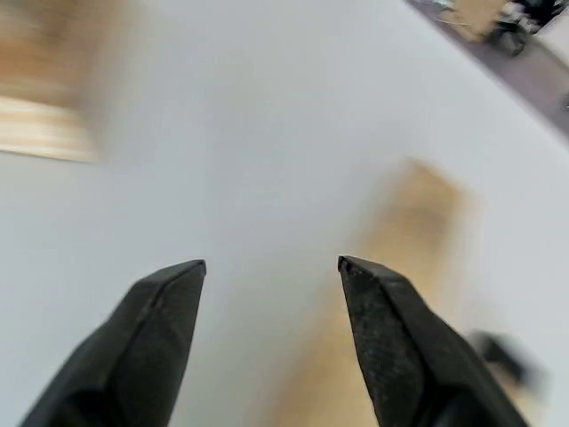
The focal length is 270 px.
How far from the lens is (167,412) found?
6.9cm

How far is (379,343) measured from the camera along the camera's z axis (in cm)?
6.9

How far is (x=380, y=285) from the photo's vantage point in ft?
0.233

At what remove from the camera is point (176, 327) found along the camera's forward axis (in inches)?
2.92

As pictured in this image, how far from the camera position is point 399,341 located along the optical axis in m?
0.061

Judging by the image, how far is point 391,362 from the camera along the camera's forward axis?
0.206 ft

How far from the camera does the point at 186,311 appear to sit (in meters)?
0.080

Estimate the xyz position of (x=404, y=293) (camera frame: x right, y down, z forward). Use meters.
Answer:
(0.032, 0.014, 0.068)

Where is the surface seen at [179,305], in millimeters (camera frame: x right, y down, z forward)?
(-28, 19, 77)

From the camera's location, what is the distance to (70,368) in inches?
2.26

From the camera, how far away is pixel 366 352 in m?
0.075

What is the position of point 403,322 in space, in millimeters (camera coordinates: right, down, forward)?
(28, 19, 61)
